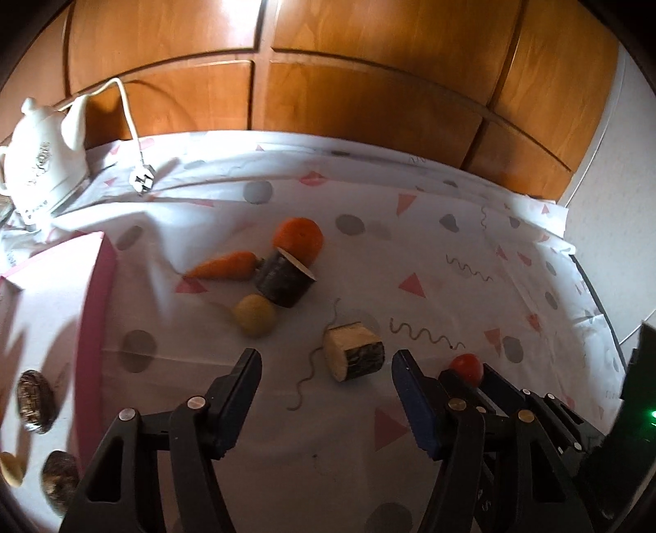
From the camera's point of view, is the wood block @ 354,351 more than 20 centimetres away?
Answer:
No.
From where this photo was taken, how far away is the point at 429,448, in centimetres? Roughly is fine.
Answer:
Depth: 6 centimetres.
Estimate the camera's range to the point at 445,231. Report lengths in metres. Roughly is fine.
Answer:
The camera is 0.28 metres from the point at 445,231.
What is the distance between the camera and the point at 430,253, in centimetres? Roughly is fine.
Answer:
It's 25 centimetres away.
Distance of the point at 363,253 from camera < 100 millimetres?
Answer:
No.
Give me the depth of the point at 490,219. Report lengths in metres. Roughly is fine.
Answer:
Around 0.29 metres.
